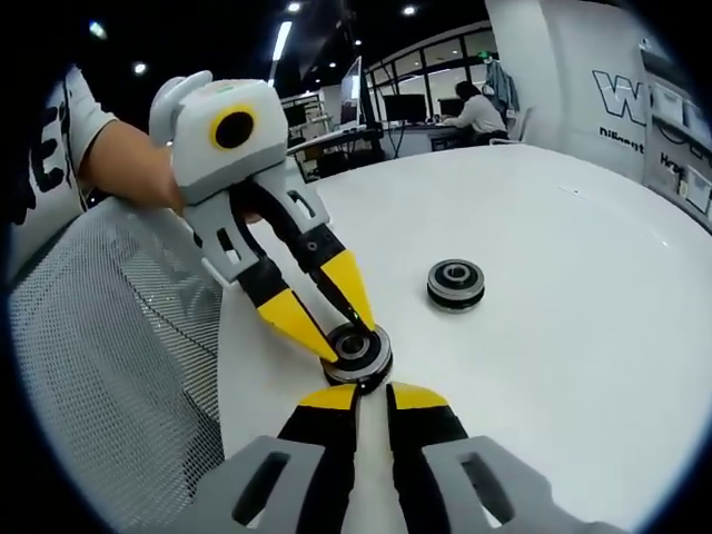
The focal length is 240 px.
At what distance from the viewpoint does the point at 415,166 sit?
534 mm

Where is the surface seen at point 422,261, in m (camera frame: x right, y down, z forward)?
(0.051, -0.011, 0.214)

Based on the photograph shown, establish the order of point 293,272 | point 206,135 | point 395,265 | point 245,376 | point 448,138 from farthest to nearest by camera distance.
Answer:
1. point 448,138
2. point 293,272
3. point 395,265
4. point 245,376
5. point 206,135

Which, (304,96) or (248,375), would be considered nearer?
(248,375)

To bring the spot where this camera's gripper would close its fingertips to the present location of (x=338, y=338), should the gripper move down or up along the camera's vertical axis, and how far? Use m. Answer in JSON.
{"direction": "up", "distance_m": 0.021}

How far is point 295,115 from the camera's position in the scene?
9.171 ft

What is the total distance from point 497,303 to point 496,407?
8.2cm

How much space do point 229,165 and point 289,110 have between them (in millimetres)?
3695

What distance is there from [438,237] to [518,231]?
0.323ft

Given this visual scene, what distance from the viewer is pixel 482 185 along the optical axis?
0.37 m

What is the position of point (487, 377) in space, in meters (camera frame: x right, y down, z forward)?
(0.069, 0.059, 0.112)

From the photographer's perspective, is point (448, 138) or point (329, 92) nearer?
point (448, 138)

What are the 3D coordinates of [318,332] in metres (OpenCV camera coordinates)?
(-0.025, 0.031, 0.121)

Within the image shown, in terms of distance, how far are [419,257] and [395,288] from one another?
0.161ft

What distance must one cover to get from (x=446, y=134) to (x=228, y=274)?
2193 millimetres

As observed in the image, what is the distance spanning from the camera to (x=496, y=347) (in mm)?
126

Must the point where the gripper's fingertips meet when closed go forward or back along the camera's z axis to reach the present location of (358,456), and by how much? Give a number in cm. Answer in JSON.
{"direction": "back", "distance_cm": 3.4}

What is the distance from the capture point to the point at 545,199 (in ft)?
0.95

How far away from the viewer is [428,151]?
6.134ft

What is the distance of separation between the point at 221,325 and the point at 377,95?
206.17 inches

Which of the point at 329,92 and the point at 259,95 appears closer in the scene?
the point at 259,95

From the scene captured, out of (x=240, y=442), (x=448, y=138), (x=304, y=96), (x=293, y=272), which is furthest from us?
(x=304, y=96)

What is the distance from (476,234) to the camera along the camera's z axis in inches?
9.31

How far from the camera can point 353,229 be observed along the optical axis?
0.979 feet

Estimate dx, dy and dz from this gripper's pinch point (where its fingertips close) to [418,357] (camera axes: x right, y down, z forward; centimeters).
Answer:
(2.8, -1.0, 0.9)

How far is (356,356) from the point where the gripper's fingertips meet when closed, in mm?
18

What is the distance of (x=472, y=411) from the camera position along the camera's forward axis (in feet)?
0.32
